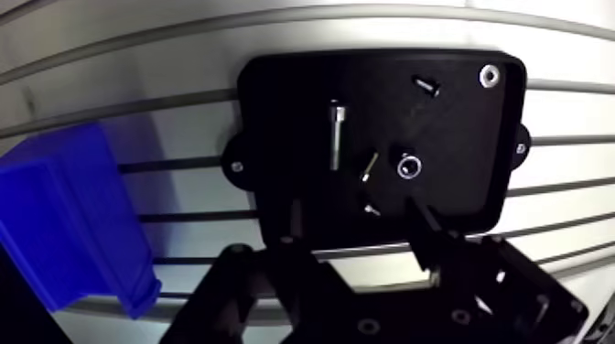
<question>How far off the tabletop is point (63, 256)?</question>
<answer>0.027 m</answer>
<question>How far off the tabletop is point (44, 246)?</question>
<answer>0.042 m</answer>
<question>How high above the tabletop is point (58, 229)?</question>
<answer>0.016 m</answer>
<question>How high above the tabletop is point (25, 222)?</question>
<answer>0.048 m</answer>
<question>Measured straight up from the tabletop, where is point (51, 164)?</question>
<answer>0.074 m</answer>
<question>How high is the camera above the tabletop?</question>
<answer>0.230 m</answer>
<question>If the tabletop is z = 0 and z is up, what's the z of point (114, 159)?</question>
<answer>0.000 m</answer>
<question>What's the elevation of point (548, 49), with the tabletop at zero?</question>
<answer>0.000 m</answer>
